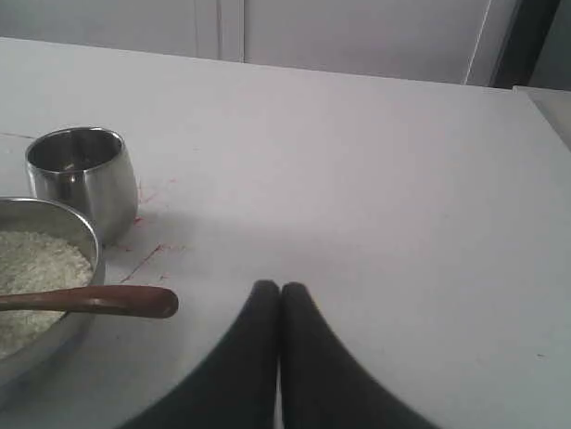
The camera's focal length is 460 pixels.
more remote of the rice at 27,269 and the point at 296,136: the point at 296,136
nearer of the point at 351,409 and the bowl at 73,227: the point at 351,409
the point at 96,334–the bowl at 73,227 distance: 7.5 cm
the cup at 82,175 depth value: 33.2 cm
3D dist the rice at 27,269 to the cup at 82,175: 7.5 cm
camera-to-point at 408,89 distance: 70.3 cm
the point at 487,214 vs the point at 96,334 closest: the point at 96,334
sensor-to-point at 158,72 distance: 68.6 cm
